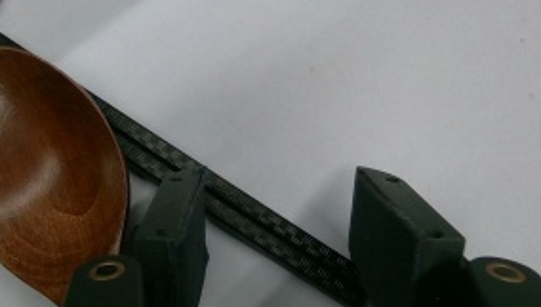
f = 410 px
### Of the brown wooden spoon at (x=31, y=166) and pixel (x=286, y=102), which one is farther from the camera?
pixel (x=286, y=102)

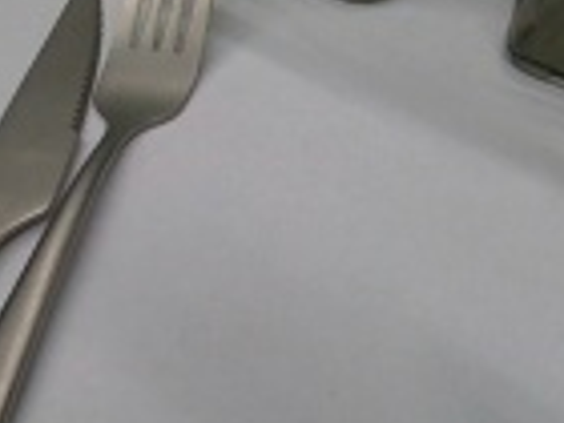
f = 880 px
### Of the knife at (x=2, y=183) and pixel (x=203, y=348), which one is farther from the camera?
the knife at (x=2, y=183)

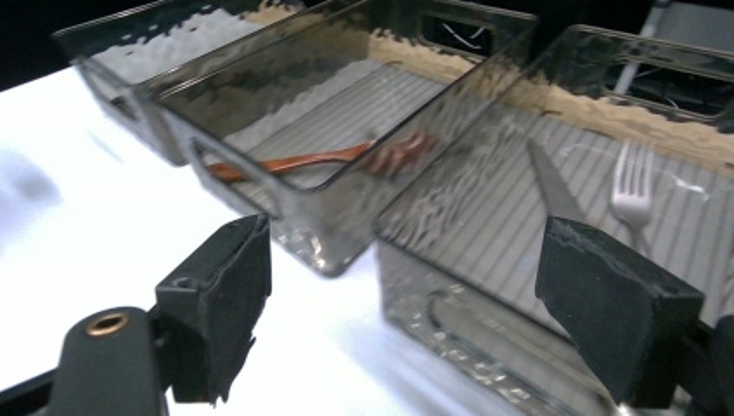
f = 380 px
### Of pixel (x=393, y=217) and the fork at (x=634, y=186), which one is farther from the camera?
the fork at (x=634, y=186)

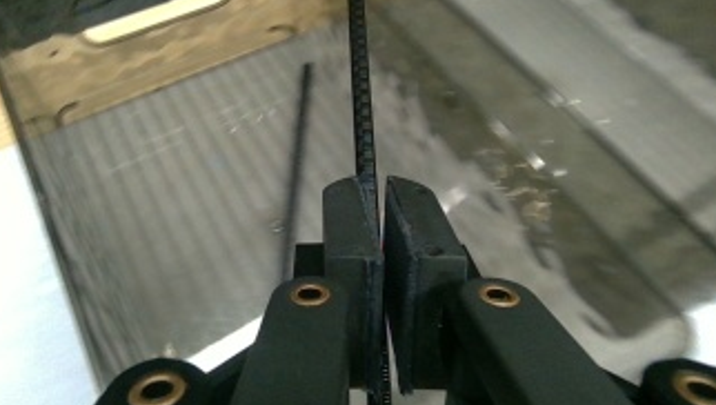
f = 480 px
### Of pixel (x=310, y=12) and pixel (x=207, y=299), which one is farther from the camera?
pixel (x=310, y=12)

